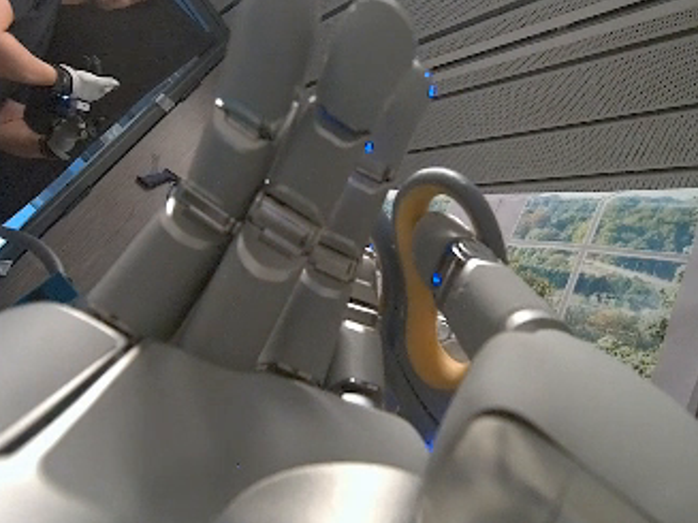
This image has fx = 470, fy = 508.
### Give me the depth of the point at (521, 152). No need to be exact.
about 167 cm

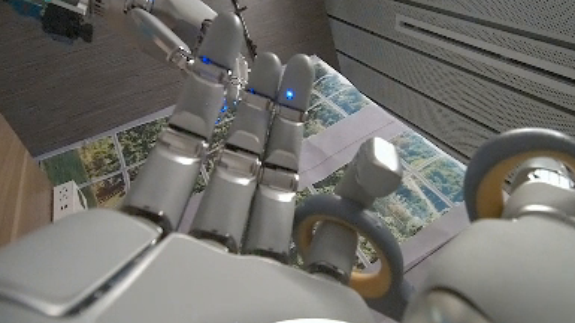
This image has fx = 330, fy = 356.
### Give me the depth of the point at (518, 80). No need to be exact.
about 124 cm

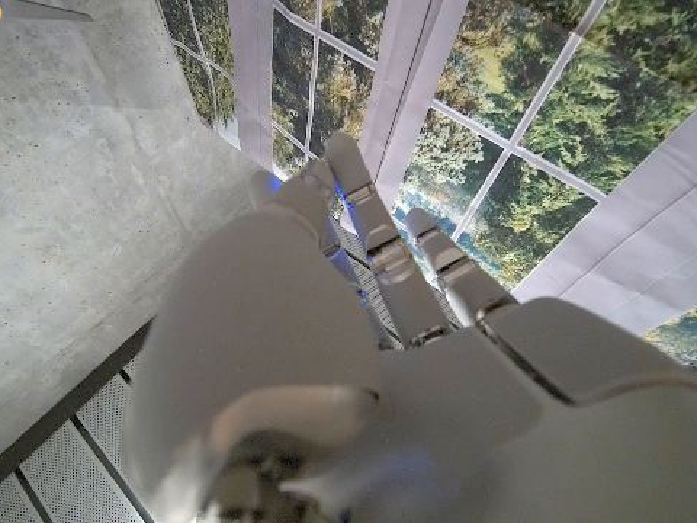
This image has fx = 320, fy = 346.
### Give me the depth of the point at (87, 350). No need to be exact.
about 119 cm

